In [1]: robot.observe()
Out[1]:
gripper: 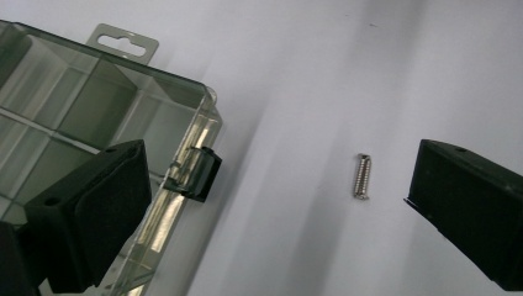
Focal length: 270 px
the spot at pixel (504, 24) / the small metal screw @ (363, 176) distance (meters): 0.140
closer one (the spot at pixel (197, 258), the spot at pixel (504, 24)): spot at pixel (197, 258)
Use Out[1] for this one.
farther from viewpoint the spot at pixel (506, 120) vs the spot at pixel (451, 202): spot at pixel (506, 120)
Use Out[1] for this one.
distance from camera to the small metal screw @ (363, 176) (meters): 0.151
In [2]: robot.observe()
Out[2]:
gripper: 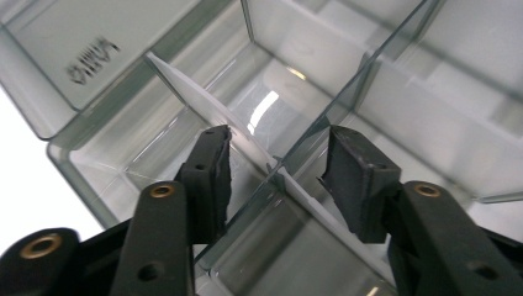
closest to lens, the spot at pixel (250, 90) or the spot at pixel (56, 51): spot at pixel (250, 90)
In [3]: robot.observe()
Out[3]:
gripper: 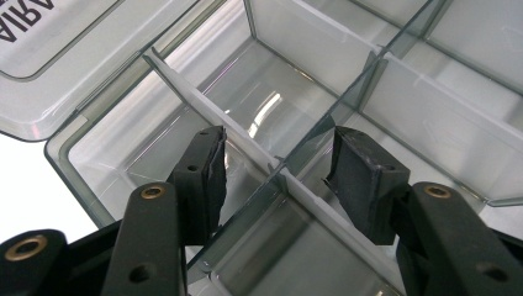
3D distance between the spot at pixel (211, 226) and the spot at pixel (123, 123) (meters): 0.089
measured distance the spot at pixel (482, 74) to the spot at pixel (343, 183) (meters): 0.088
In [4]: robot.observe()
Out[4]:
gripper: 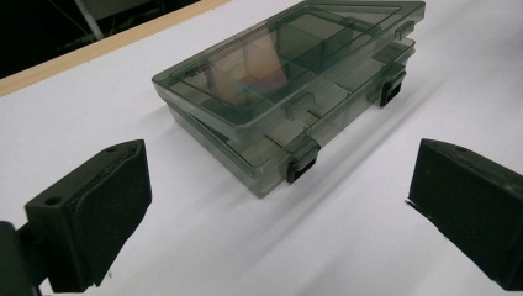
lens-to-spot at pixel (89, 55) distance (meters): 0.404
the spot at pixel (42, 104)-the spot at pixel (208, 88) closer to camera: spot at pixel (208, 88)
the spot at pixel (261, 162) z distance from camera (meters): 0.172
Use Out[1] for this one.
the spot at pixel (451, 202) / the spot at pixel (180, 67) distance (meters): 0.169
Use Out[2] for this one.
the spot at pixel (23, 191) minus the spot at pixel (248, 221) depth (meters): 0.025
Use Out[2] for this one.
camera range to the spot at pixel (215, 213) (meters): 0.074
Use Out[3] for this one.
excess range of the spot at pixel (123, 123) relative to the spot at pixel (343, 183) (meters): 0.047
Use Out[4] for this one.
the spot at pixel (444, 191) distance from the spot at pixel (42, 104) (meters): 0.377
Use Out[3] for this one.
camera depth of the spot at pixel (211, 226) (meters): 0.074
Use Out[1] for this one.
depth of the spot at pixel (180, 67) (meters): 0.183
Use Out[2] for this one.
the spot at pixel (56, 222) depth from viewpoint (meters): 0.127
